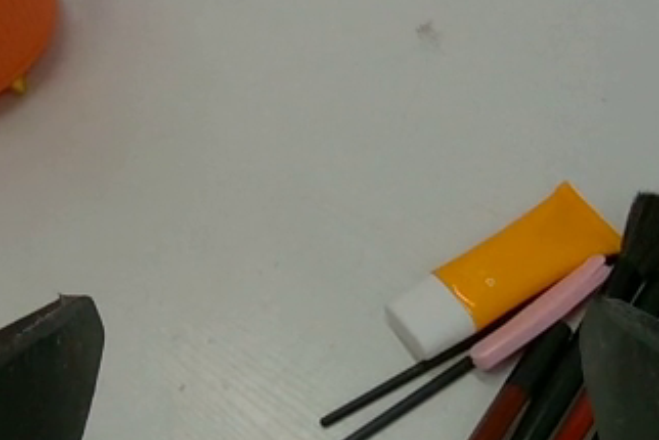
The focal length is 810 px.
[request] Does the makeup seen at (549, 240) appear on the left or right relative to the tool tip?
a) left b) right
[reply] b
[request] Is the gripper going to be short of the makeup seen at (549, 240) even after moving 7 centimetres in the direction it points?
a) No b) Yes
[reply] b
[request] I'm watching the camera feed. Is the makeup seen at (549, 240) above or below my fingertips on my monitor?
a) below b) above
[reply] b
